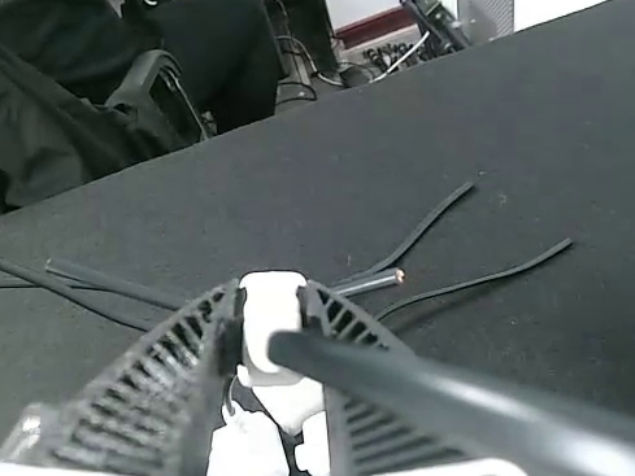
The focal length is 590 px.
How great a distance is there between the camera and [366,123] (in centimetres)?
40.7

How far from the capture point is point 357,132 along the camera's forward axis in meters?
0.404

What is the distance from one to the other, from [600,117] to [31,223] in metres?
0.406

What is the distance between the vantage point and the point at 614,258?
294 mm

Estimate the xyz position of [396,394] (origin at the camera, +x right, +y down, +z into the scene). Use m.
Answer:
(0.012, 0.023, 0.089)

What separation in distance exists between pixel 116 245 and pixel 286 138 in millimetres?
142

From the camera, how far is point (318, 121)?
42.4 cm

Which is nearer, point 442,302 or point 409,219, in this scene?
point 442,302

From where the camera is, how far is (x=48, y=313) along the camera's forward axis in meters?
0.390

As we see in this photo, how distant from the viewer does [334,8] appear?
1.508m

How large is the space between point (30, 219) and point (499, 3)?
0.832 metres

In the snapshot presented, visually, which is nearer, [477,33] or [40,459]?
[40,459]

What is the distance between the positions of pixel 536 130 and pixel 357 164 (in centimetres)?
11.1

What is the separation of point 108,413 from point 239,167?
34.0 centimetres

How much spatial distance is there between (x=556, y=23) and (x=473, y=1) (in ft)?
2.454

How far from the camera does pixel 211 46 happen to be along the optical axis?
963mm

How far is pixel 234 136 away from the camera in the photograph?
1.451 ft

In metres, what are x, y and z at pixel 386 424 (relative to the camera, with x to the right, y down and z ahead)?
(0.010, 0.028, 0.091)

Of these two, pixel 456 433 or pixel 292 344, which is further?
pixel 292 344

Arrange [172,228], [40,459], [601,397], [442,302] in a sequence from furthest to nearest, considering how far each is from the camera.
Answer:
[172,228]
[442,302]
[601,397]
[40,459]

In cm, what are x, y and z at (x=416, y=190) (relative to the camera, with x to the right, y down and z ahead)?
(6.0, -2.9, 35.8)

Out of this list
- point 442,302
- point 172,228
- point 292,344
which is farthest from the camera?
point 172,228

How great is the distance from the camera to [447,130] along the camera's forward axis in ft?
1.248
